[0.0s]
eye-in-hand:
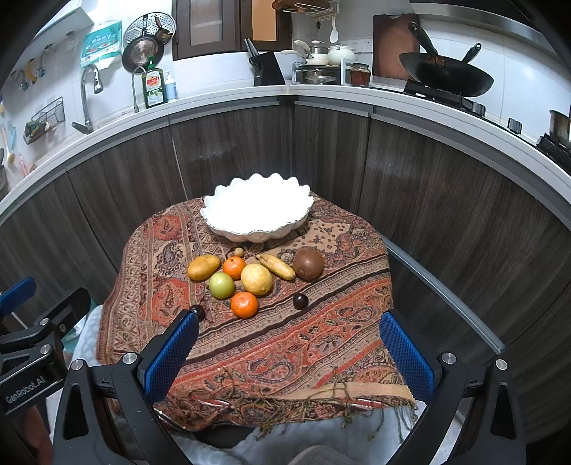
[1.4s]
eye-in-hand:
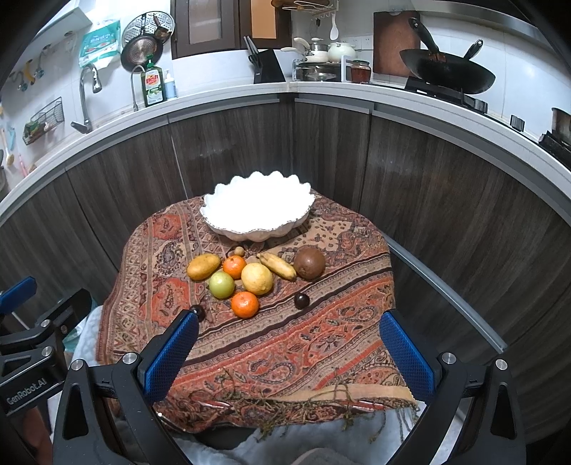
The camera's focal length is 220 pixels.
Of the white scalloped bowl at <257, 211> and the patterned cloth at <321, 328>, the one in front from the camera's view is the patterned cloth.
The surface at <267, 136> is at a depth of 75.3 cm.
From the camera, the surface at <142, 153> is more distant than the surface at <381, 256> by 9.0 cm.
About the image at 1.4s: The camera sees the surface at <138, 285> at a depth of 40.7 cm.
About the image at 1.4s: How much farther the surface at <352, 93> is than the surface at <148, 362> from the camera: 38.0 cm.
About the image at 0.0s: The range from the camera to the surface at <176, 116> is 54.0 cm.
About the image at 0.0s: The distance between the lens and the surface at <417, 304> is 54.5 cm.
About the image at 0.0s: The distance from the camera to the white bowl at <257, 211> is 61.0 cm.
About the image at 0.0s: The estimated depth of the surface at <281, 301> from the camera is 39.0 cm.
